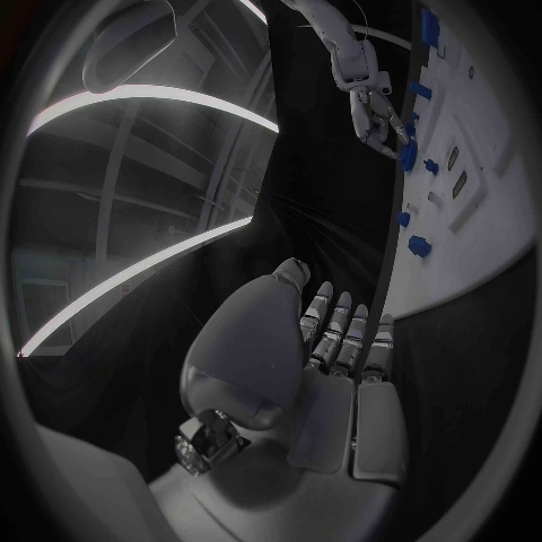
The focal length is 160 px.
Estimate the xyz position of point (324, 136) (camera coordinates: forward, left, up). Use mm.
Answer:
(1052, -417, 894)

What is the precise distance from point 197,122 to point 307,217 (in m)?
1.924

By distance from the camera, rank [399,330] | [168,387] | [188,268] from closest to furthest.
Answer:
[399,330] → [168,387] → [188,268]

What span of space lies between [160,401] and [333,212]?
1328 millimetres

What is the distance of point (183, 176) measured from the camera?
1.717 metres

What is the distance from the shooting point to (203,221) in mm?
2352

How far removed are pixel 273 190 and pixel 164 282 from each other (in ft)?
3.397

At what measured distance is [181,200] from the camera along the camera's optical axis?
190.5 centimetres

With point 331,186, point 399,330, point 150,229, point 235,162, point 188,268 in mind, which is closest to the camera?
point 399,330

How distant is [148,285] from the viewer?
65.8 cm

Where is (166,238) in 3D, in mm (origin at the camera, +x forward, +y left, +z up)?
(1987, 1609, 398)

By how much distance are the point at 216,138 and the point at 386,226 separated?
2406 millimetres

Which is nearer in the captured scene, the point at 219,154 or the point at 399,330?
the point at 399,330

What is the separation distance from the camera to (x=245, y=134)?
7.383 feet

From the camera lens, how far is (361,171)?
954mm

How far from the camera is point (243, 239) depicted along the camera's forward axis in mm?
1131

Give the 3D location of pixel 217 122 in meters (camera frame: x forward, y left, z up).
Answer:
(1.841, 0.853, 1.808)

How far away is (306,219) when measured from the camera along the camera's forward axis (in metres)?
1.109

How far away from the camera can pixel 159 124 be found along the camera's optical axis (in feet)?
3.974

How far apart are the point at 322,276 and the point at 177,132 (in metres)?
2.175

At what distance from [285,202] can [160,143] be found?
1.674 metres

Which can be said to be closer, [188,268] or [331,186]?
[188,268]

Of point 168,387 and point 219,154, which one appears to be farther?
point 219,154
